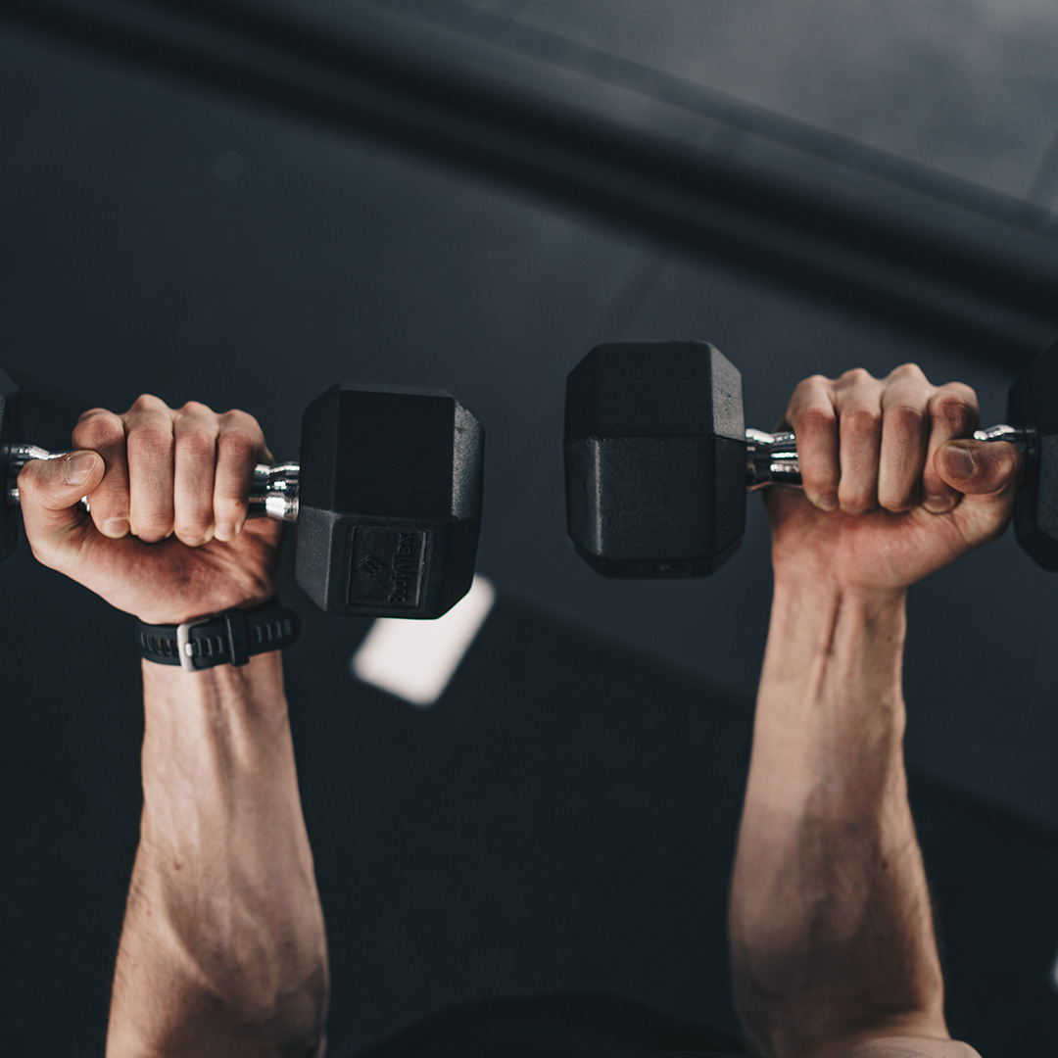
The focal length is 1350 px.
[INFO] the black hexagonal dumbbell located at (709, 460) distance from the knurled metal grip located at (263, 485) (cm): 21.1
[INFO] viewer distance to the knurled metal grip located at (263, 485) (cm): 64.1
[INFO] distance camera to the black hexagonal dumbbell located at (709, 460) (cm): 63.0
